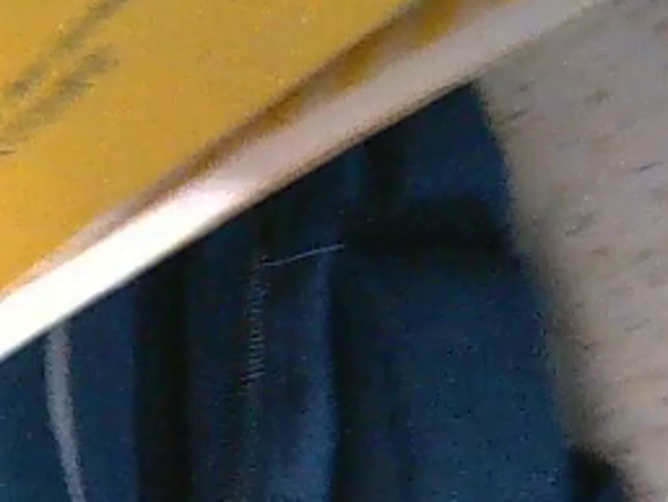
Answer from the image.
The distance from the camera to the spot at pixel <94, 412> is 0.28 m.
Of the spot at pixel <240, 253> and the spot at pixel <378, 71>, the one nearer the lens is the spot at pixel <378, 71>.
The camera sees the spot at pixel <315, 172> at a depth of 0.21 m.
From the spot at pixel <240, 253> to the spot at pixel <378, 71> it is 0.14 m.
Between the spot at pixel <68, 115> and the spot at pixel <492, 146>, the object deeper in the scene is the spot at pixel <492, 146>.
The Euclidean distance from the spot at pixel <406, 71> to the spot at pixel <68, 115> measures 0.03 m.
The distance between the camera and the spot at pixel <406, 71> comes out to 0.09 m.
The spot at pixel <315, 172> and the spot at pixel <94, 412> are 0.11 m apart.
